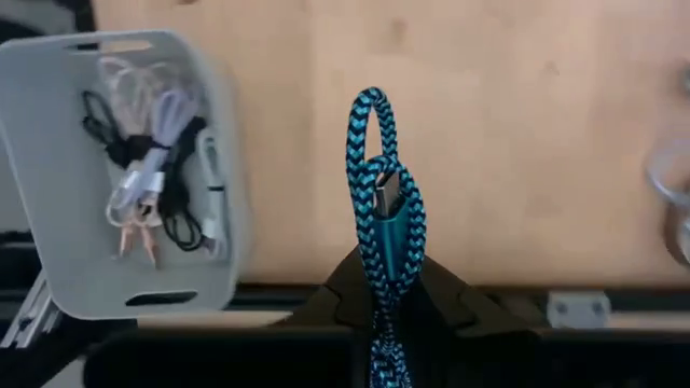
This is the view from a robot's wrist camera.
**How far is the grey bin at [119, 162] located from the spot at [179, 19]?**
~13.3 centimeters

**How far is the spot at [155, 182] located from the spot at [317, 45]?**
~17.7 centimeters

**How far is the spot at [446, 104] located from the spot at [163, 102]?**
~23.3 centimeters

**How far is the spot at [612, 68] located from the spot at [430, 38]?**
~15.1 centimeters

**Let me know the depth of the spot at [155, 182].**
~28.7 centimeters

